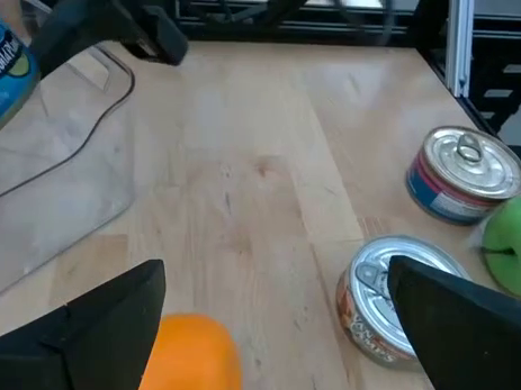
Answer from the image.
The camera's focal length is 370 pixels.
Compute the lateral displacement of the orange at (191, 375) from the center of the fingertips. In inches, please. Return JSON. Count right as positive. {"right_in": -1.2}
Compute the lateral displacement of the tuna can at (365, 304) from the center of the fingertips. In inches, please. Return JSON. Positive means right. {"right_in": 2.6}
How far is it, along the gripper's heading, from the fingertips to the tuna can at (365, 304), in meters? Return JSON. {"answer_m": 0.094}
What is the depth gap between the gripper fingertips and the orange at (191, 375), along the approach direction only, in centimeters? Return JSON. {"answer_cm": 2.6}
